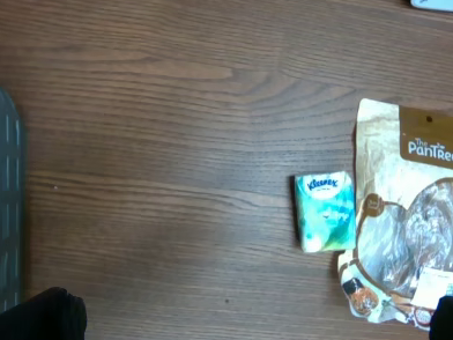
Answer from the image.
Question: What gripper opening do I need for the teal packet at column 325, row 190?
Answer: About 0.054 meters.

